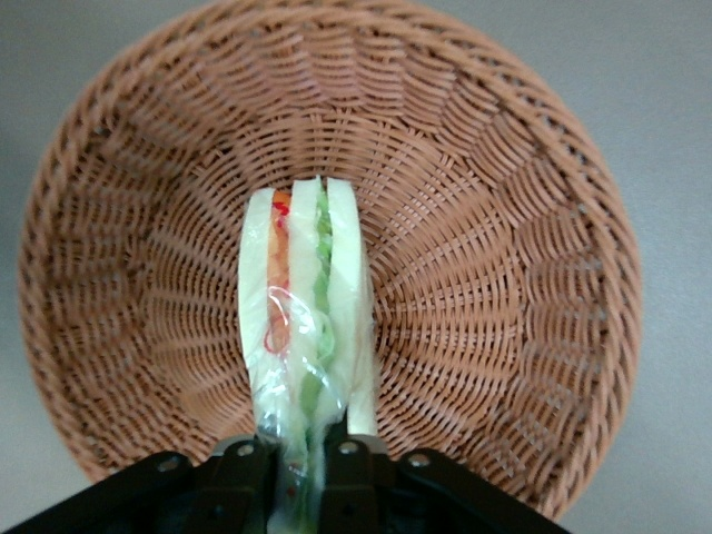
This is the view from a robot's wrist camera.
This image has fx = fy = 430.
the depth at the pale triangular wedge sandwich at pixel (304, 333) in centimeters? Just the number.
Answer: 14.2
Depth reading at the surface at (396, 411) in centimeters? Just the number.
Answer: 24.1
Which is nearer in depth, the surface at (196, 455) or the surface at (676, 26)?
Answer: surface at (676, 26)
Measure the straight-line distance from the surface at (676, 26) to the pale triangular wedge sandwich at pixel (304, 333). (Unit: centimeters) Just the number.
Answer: 22.0
